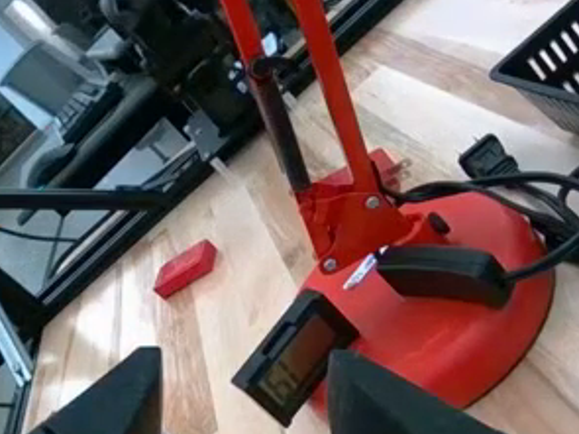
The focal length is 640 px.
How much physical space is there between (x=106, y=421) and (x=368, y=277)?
29.6 centimetres

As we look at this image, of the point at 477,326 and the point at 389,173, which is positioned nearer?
the point at 477,326

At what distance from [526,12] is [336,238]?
0.298 meters

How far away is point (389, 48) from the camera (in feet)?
2.161

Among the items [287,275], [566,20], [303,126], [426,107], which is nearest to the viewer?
[566,20]

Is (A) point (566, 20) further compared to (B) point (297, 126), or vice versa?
(B) point (297, 126)

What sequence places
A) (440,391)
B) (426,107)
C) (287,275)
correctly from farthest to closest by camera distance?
(426,107), (287,275), (440,391)

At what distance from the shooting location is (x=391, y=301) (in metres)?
0.337

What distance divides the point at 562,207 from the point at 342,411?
0.878 ft

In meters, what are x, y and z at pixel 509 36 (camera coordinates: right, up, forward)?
(0.159, 0.133, 0.515)

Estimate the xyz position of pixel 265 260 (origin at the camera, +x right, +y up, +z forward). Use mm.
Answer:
(-20, -35, 510)

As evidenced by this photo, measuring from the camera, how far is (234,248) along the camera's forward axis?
0.565 meters

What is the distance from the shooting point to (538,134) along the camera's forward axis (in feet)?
1.330

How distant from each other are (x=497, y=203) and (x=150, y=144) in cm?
91.0

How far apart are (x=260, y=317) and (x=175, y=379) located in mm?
82

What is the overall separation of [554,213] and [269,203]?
0.927ft

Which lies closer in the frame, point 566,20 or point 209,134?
point 566,20

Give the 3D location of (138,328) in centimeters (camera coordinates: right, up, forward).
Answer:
(-14.0, -10.3, 56.9)

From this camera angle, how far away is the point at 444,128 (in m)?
0.478

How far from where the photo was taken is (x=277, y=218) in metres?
0.549

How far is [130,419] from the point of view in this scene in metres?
0.073

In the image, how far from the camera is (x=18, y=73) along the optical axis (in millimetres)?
3307

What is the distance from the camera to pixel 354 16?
76.5 cm
